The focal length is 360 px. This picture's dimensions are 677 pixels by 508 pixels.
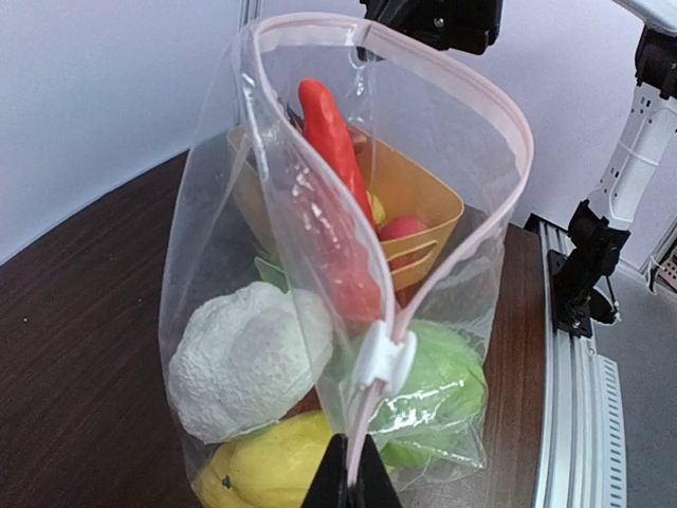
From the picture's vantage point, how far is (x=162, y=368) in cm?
30.2

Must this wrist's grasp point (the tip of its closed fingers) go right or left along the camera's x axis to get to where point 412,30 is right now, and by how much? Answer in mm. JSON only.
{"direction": "right", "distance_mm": 41}

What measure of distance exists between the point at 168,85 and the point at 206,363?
2.034 feet

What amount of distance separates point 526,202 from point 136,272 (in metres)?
0.705

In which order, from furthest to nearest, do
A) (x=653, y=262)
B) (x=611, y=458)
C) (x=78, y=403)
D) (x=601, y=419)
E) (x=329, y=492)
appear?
(x=653, y=262), (x=601, y=419), (x=611, y=458), (x=78, y=403), (x=329, y=492)

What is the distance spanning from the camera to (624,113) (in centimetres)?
48.2

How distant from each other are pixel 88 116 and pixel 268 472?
1.896 ft

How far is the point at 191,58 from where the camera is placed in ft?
1.902

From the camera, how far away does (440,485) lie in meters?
0.264

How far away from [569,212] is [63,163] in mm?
935

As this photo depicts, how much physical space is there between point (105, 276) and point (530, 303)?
57.5 centimetres

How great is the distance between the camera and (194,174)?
56.1 centimetres

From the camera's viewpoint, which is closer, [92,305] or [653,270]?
[92,305]

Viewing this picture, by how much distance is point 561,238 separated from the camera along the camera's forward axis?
63.5 centimetres

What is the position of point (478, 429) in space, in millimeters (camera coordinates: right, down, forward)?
(128, 159, 305)

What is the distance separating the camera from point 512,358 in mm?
387

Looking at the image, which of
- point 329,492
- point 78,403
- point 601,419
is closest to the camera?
point 329,492

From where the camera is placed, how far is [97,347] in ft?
0.983

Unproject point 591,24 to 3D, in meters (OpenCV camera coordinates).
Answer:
(0.427, -0.419, 0.420)

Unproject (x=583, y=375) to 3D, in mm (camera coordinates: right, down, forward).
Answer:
(307, 143, 378)

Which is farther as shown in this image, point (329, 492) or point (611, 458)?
point (611, 458)

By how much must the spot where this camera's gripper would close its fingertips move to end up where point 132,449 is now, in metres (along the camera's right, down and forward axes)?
(-0.184, 0.104, 0.144)

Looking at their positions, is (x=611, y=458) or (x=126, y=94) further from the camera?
(x=126, y=94)

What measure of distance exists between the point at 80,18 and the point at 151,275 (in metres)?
0.406

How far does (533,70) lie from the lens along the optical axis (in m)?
0.514

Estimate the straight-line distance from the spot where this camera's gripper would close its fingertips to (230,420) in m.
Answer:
0.085

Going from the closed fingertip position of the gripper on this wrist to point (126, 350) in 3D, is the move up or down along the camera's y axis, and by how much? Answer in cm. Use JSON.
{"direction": "down", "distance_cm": 3.4}
